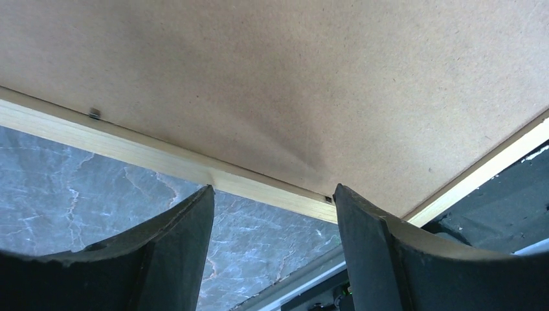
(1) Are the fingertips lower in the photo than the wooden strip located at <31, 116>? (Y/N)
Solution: Y
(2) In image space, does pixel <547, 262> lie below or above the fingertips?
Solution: below
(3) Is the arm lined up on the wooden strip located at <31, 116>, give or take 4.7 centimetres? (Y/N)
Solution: N
